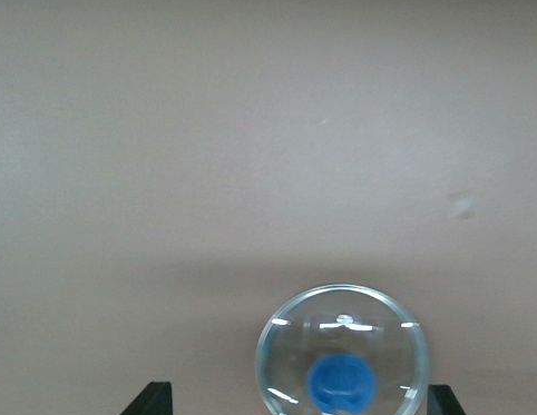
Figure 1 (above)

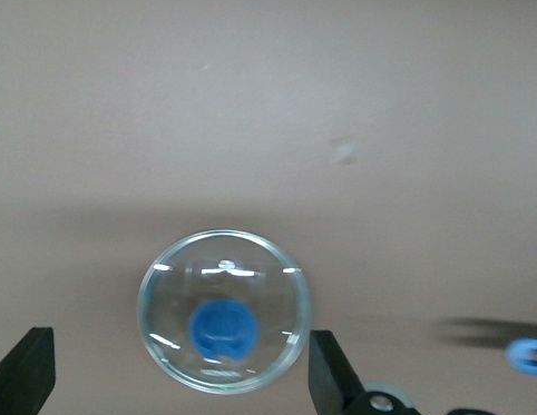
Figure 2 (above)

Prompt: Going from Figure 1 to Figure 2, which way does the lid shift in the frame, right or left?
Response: Left

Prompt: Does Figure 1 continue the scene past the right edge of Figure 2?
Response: No

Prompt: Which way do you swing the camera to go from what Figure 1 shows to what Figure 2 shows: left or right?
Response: Right

